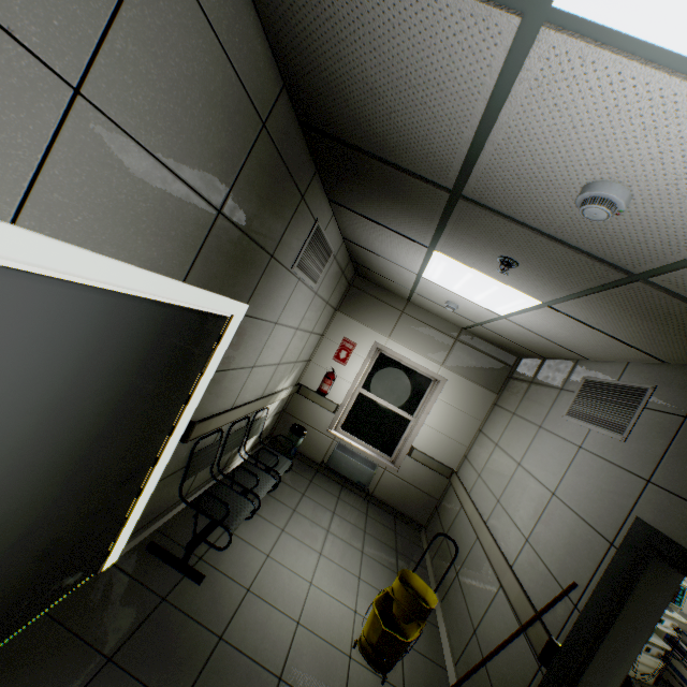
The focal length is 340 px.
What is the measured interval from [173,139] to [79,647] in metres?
2.80

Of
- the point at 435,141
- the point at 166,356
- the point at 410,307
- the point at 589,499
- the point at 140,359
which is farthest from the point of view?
the point at 410,307

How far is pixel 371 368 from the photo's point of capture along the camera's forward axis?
6043 millimetres

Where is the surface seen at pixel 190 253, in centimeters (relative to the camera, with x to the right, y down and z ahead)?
(-76, -44, 170)

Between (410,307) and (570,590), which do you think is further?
(410,307)

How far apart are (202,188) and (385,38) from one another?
93 cm

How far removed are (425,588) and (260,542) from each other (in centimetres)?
170

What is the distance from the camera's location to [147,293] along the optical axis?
152cm

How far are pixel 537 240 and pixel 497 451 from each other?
351 cm

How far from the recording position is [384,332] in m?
5.85

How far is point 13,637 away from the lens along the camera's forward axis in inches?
75.0

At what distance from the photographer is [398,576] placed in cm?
318

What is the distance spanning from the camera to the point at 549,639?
2.33 meters

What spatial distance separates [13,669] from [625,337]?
4.25 m

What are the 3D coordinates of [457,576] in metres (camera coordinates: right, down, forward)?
(1.31, 2.67, 3.93)

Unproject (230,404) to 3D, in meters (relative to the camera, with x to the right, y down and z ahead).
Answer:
(-1.09, 0.58, 3.31)

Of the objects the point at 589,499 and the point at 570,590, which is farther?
the point at 589,499

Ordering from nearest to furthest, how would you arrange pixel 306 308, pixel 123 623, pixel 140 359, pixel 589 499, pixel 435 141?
pixel 435 141
pixel 140 359
pixel 123 623
pixel 589 499
pixel 306 308

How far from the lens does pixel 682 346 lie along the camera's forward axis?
86.7 inches

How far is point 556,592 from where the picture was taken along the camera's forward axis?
8.30ft

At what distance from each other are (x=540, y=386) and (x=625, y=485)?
80.6 inches

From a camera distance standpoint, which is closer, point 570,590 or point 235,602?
point 570,590

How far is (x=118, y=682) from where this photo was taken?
1.95 metres
